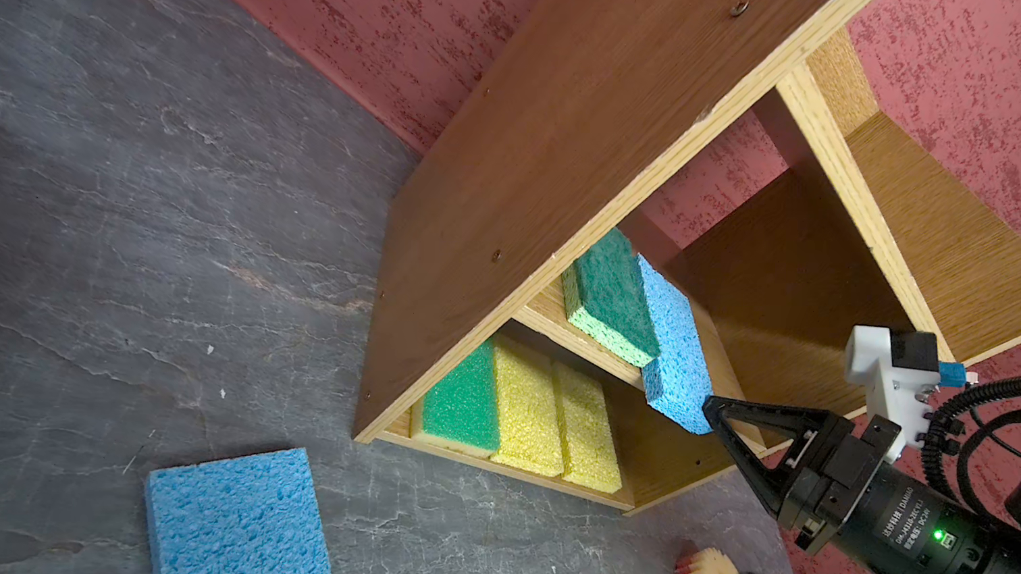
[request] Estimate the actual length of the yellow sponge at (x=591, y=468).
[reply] roughly 12.3 centimetres
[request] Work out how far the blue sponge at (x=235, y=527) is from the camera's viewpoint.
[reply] roughly 24.2 centimetres
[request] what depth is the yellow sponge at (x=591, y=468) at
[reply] roughly 44.7 centimetres
